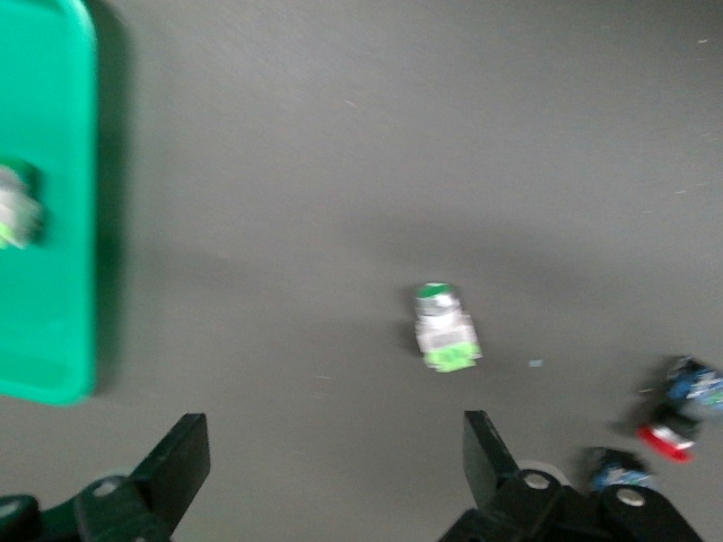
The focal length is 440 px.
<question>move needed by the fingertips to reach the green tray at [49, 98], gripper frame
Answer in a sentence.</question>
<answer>In gripper coordinates, the offset from the fingertips to the green tray is 8.7 inches left, 7.0 inches up and 6.7 inches forward.</answer>
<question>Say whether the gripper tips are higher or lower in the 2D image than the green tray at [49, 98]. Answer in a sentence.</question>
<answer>In the 2D image, the gripper tips appear lower than the green tray at [49, 98].</answer>
